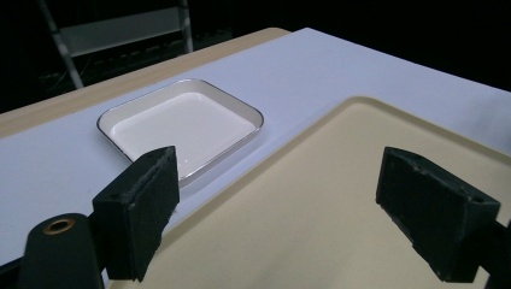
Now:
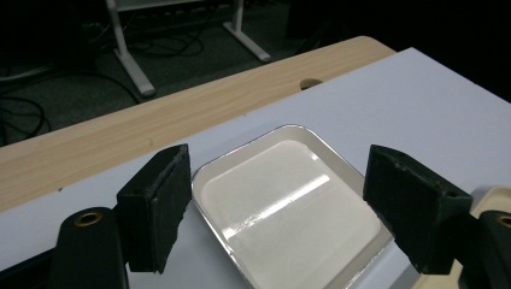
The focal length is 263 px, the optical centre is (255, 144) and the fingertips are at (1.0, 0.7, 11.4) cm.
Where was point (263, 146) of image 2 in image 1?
[163, 97]
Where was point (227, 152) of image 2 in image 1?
[129, 100]
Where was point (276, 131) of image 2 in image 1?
[173, 85]
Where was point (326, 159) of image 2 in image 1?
[217, 99]
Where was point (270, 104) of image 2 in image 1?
[177, 74]
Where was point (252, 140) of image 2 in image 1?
[151, 92]
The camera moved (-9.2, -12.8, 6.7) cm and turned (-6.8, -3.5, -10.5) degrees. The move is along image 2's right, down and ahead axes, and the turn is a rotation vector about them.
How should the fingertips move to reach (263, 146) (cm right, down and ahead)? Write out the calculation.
Match in image 1: (163, 97)
Lens distortion: small
Corrected for the turn = (163, 97) rotated by (6.8, 3.5, 10.5) degrees = (191, 50)
Shift in y = 50 − 146 = -96 px
Pixels from centre = 50 − 144 = -94 px
Depth = (focal length × move down − pixels from centre × move ahead) / shift = (263 × (-12.8) − (-94) × 6.7) / (-96) = (-3366.4 − (-629.8)) / (-96) = -2736.6 / (-96) = 28.5 cm
Right of the camera = (x − centre x) × depth / focal length = (263 − 255) × 28.5 / 263 = 0.9 cm
Down from the camera = (y − centre y) × depth / focal length = (146 − 144) × 28.5 / 263 = 0.2 cm
From the fingertips = (right, down, depth) − fingertips = (0.9, 0.2, 28.5) − (1.0, 0.7, 11.4) = (-0.1, -0.5, 17.1) cm
Between the fingers? no
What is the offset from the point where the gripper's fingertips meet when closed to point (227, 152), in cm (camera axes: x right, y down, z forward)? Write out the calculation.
Match in image 1: (129, 100)
Lens distortion: small
Corrected for the turn = (129, 100) rotated by (6.8, 3.5, 10.5) degrees = (157, 48)
Shift in y = 48 − 152 = -104 px
Pixels from centre = 48 − 144 = -96 px
Depth = (focal length × move down − pixels from centre × move ahead) / shift = (263 × (-12.8) − (-96) × 6.7) / (-104) = (-3366.4 − (-643.2)) / (-104) = -2723.2 / (-104) = 26.2 cm
Right of the camera = (x − centre x) × depth / focal length = (227 − 255) × 26.2 / 263 = -2.8 cm
Down from the camera = (y − centre y) × depth / focal length = (152 − 144) × 26.2 / 263 = 0.8 cm
From the fingertips = (right, down, depth) − fingertips = (-2.8, 0.8, 26.2) − (1.0, 0.7, 11.4) = (-3.8, 0.1, 14.8) cm
Between the fingers? no
